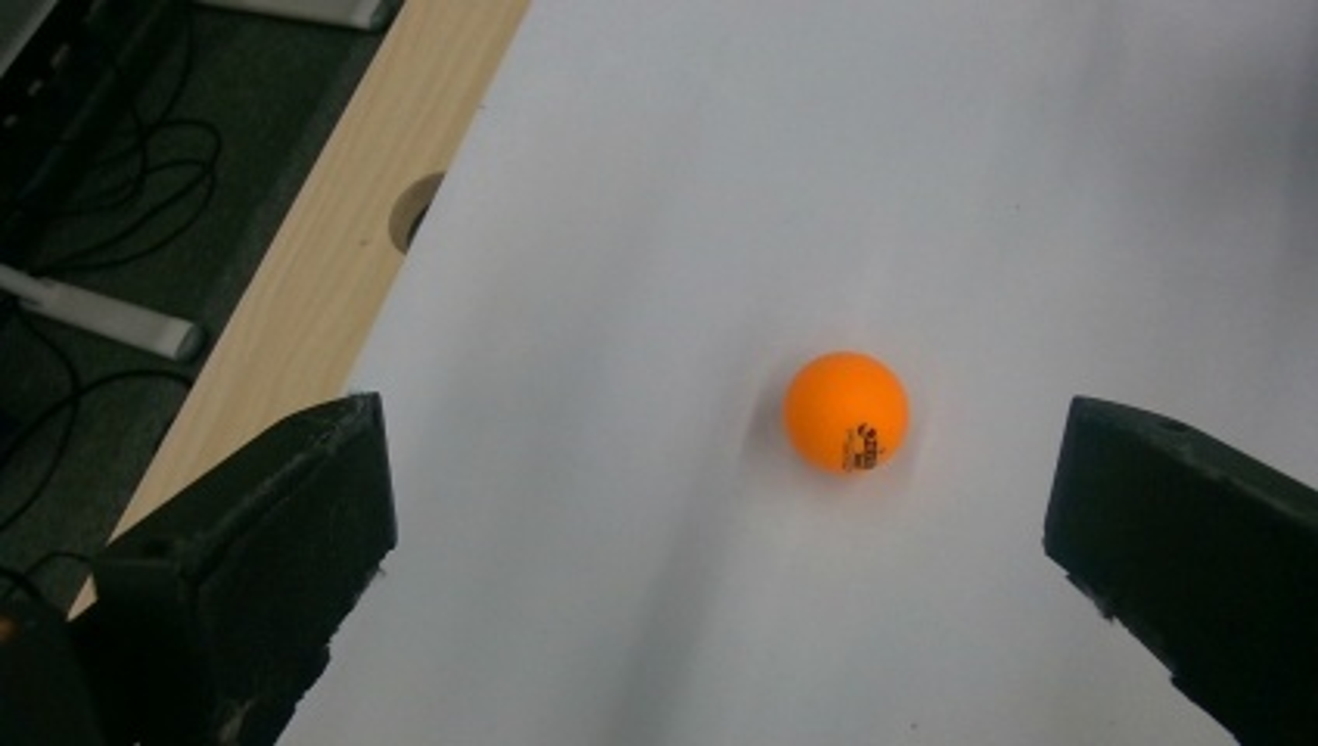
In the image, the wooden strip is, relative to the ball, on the left.
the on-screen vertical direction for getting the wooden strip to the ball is down
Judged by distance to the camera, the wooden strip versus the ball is farther.
